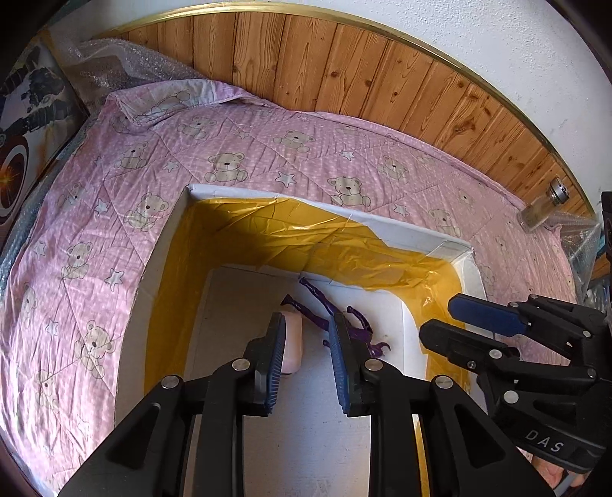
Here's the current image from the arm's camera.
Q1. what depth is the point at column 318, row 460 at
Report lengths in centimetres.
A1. 16.4

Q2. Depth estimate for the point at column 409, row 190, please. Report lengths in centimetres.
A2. 36.1

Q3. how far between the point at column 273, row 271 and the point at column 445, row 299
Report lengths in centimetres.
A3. 16.8

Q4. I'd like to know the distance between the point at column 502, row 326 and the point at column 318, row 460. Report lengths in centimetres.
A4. 19.7

